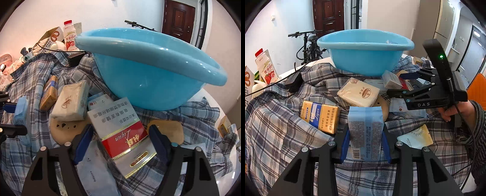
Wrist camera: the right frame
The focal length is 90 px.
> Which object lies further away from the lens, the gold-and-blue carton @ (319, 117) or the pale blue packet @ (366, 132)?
the gold-and-blue carton
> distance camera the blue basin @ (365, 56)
181mm
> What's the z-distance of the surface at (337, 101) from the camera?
201mm
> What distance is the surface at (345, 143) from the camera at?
84mm
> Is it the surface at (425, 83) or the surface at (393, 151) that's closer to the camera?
the surface at (393, 151)
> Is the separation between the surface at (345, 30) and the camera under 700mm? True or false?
true
